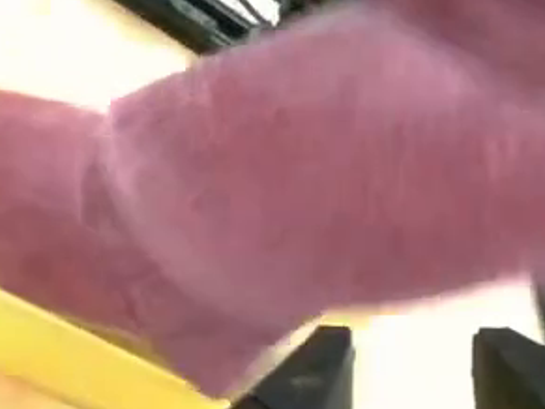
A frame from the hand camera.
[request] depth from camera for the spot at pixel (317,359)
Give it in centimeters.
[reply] 8.3
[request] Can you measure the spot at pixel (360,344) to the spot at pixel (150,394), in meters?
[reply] 0.190
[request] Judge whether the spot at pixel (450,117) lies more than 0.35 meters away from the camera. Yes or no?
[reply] No
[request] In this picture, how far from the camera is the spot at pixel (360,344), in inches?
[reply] 16.4
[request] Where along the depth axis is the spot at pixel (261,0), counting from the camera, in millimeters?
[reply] 548
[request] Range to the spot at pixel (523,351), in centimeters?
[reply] 8.0
